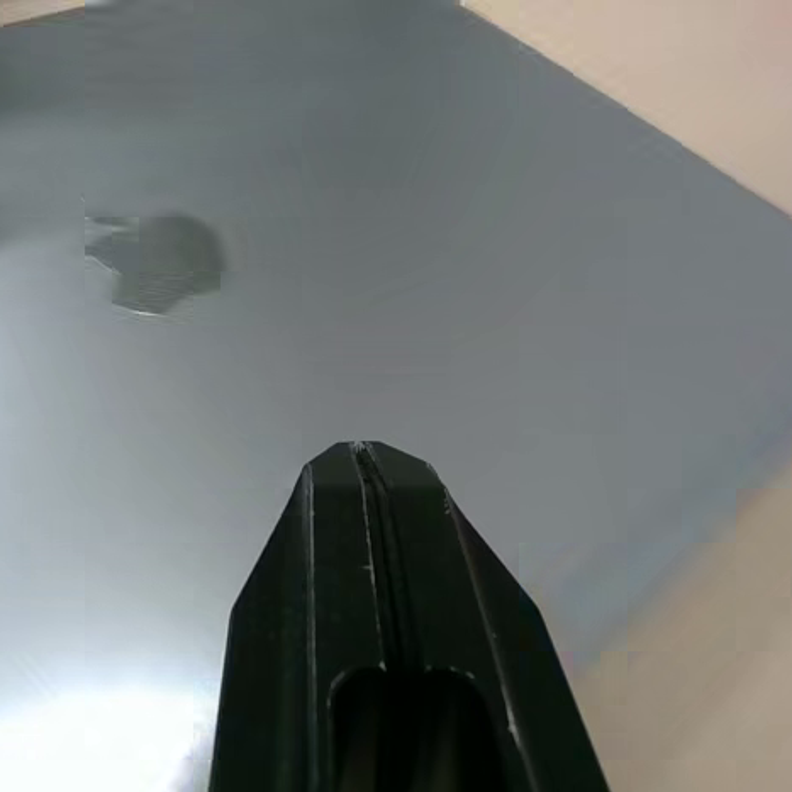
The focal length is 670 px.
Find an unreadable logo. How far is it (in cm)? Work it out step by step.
Position in the image: (153, 265)
Edge pixels: (102, 264), (224, 264)
Size in pixels = 224 - 102 = 122 px
Physical size ≈ 2.7 cm
Distance from the camera = focal length × physical size / size in pixels = 670 × 2.7 / 122 = 14.8 cm
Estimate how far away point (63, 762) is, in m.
0.093
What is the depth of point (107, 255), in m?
0.151
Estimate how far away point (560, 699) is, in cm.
5.9
